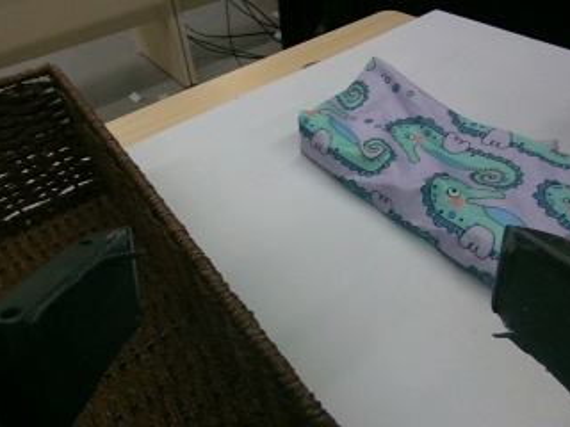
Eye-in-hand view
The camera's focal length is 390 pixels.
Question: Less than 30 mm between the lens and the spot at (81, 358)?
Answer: no

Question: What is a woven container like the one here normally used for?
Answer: It is normally used for holding or storing things.

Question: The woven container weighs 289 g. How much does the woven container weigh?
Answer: 289 g

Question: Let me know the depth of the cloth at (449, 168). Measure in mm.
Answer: ~323 mm

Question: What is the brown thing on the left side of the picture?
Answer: A woven basket

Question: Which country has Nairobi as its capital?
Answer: Kenya

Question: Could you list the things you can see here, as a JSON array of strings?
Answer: ["woven basket", "patterned cloth", "table", "gripper fingers", "cables"]

